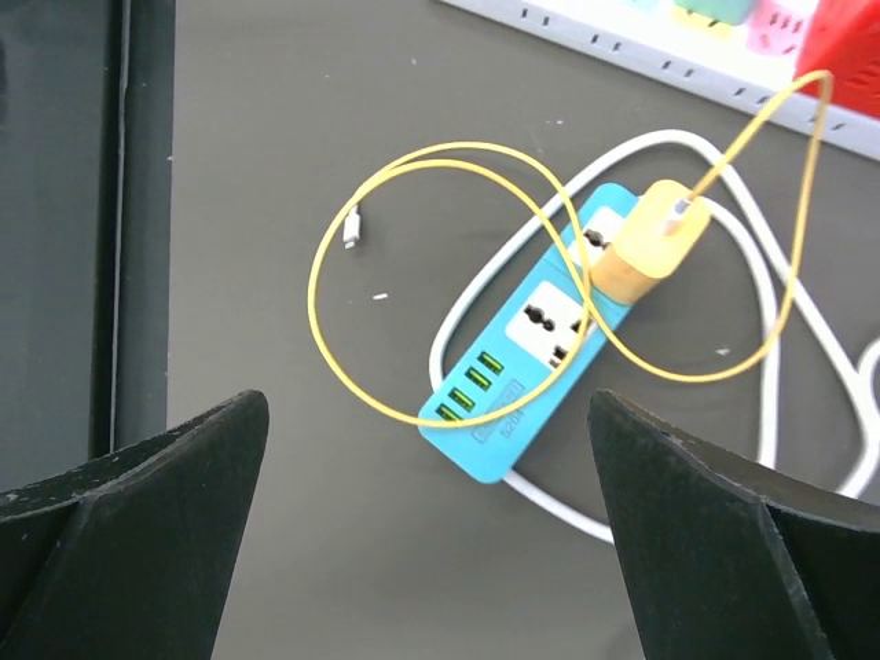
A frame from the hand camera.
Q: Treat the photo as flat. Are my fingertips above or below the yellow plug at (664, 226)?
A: Below
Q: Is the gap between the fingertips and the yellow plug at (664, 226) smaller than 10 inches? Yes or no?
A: Yes
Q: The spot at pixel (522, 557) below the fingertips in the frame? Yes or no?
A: Yes
